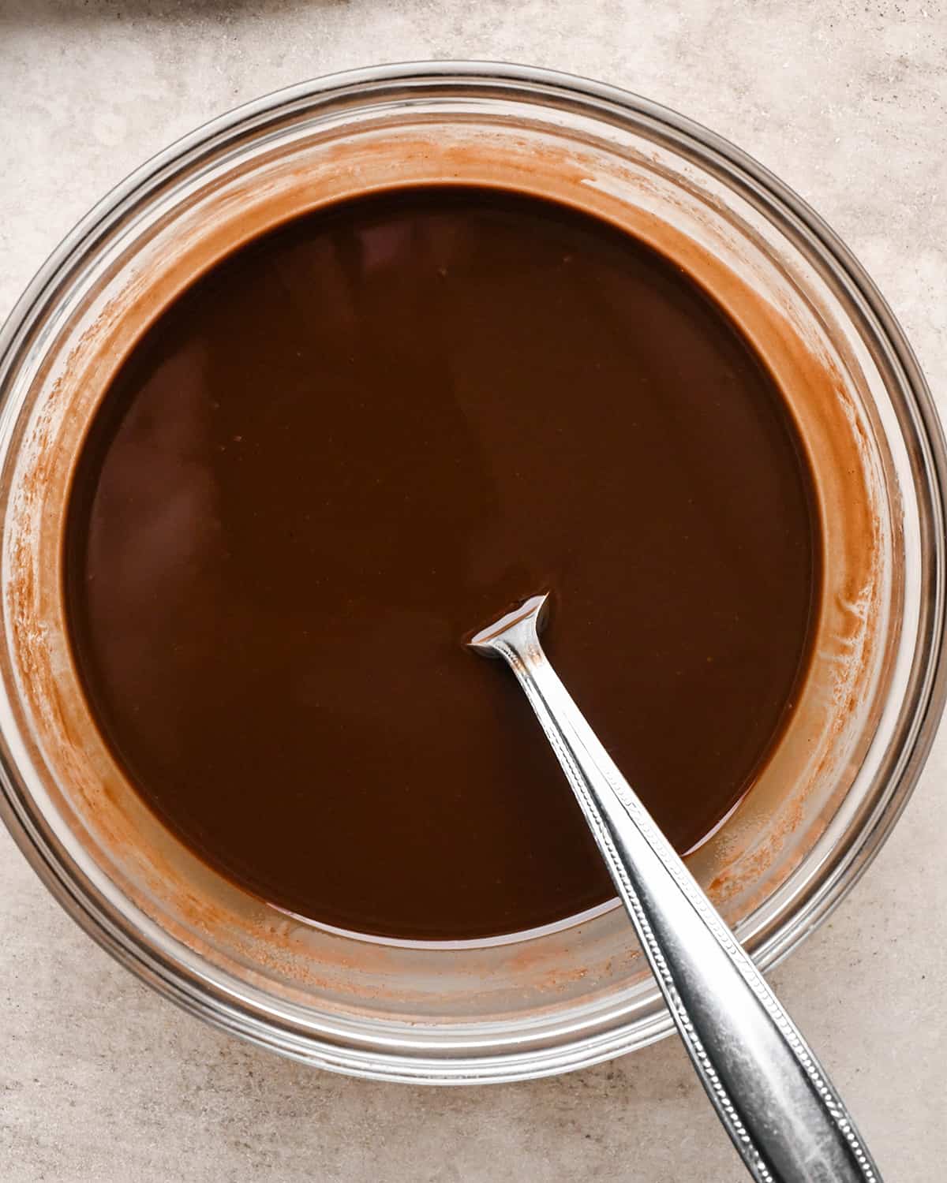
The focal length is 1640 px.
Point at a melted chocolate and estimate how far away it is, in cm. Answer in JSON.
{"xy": [416, 531], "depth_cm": 30.9}
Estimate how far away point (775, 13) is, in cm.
33.0
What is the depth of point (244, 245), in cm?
31.4
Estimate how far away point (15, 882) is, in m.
0.328
